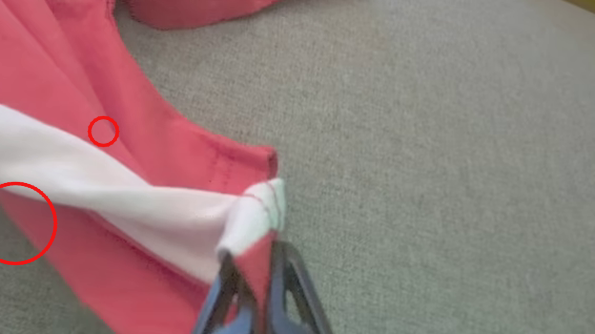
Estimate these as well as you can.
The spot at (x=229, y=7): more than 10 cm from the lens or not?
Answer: Yes.
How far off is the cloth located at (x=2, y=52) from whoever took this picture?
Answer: About 15.6 cm.
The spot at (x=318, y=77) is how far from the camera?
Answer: About 25.1 cm.
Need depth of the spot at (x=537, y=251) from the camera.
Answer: About 22.2 cm.
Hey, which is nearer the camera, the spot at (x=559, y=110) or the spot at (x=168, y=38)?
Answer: The spot at (x=168, y=38).
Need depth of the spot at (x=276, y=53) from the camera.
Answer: About 25.4 cm.
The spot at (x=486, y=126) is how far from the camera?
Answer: About 27.3 cm.
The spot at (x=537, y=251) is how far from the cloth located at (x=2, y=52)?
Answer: About 21.5 cm.
